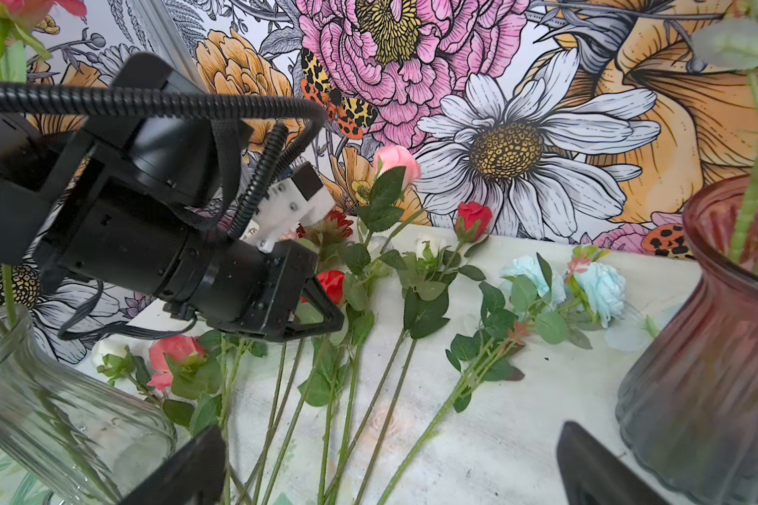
1. If the pale blue bloom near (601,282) and the dark vase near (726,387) were lined up directly in front of the lens without changing how far each is from it, which would be at least partly hidden, the dark vase or the pale blue bloom?
the pale blue bloom
2. Suppose the image is a map with north at the top. Is the pale blue bloom north of the dark vase?
yes
